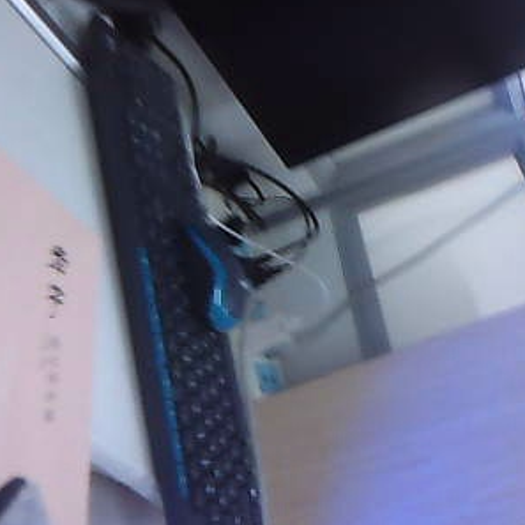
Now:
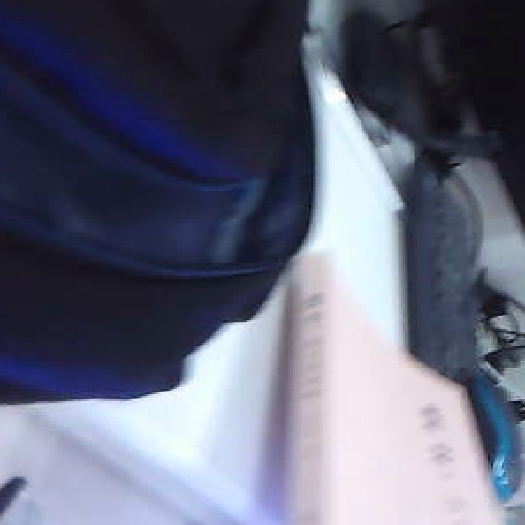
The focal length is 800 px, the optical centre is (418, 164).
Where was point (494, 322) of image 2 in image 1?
[235, 191]
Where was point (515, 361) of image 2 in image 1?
[260, 224]
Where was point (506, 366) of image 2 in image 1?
[251, 230]
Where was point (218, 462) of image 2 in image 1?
out of view
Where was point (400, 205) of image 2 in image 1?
[75, 64]
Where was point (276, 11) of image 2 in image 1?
out of view
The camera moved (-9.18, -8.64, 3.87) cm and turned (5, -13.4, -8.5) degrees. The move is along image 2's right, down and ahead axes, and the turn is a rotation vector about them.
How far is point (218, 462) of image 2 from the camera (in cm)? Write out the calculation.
Same point in image 1: out of view, so can't triangulate
Depth ≈ 34.9 cm
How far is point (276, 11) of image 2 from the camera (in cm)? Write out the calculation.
Same point in image 1: out of view, so can't triangulate
Depth ≈ 31.2 cm
